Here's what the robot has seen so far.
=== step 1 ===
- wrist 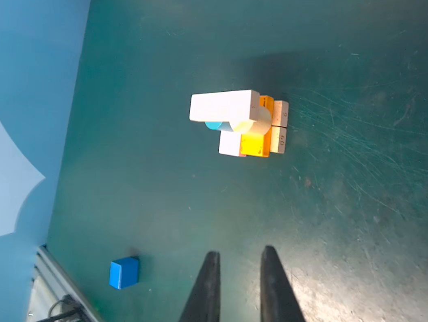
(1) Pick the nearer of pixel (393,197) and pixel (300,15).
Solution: Pixel (393,197).
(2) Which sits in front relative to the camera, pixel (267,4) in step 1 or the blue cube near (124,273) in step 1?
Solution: Pixel (267,4) in step 1.
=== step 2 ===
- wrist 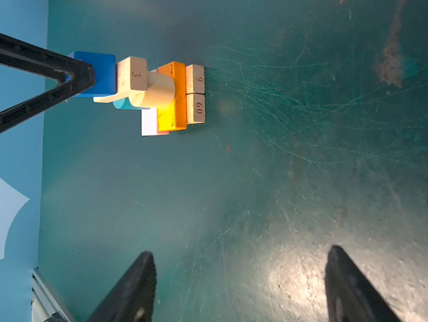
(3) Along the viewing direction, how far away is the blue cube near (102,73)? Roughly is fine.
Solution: 8 inches.
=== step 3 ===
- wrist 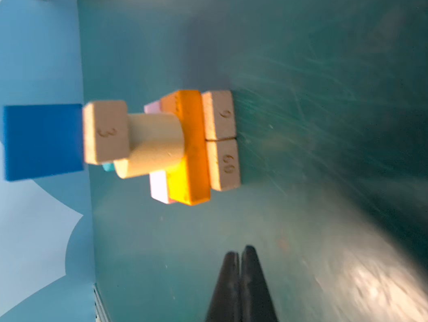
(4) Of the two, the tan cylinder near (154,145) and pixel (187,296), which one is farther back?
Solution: Pixel (187,296).
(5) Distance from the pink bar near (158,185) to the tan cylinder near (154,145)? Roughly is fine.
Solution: 2 inches.
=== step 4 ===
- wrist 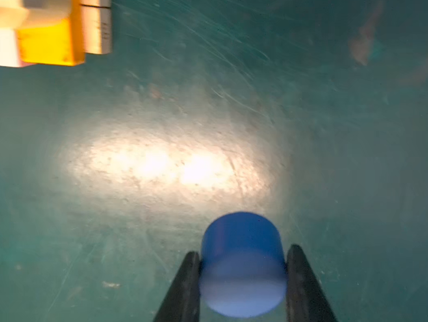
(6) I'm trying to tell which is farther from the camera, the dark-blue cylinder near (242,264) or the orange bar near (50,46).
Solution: The orange bar.
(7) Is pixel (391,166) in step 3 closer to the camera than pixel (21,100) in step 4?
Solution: Yes.
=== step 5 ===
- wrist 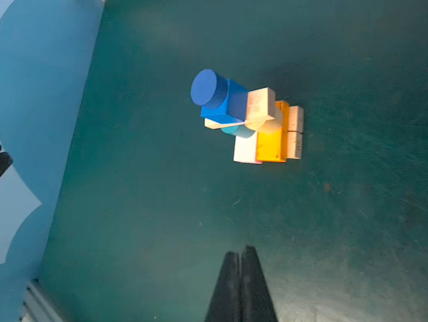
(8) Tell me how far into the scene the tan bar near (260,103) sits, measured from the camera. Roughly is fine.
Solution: 9 inches.
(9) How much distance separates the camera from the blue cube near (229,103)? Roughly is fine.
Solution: 9 inches.
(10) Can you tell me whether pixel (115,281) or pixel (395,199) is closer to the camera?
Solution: Pixel (395,199).
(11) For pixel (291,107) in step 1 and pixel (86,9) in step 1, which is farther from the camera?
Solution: Pixel (86,9) in step 1.
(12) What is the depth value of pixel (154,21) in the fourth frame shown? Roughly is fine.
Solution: 6 inches.
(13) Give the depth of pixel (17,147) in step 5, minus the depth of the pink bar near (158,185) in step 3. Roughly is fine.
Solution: 19 inches.
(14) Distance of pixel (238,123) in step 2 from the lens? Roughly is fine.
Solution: 9 inches.
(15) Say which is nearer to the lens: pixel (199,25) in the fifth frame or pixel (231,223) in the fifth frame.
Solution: Pixel (231,223) in the fifth frame.
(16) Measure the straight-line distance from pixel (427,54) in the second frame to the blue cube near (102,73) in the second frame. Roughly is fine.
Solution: 8 inches.
